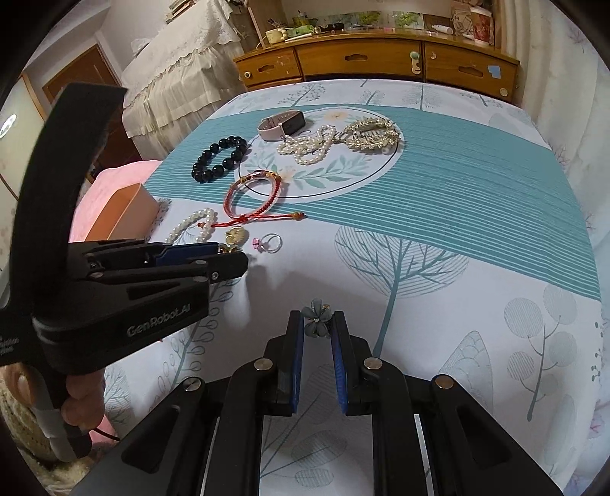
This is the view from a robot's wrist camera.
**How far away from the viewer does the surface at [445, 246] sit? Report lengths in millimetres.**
Depth: 152 millimetres.

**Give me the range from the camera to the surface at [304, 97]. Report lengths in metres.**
It's 0.346 metres away.

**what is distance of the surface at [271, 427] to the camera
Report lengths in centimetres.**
The surface at [271, 427] sits about 11.7 centimetres away.

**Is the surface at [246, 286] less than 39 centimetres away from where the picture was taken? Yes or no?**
yes

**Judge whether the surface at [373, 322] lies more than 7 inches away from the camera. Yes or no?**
no

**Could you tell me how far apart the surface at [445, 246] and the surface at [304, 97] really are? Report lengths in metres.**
It comes to 0.364 metres.

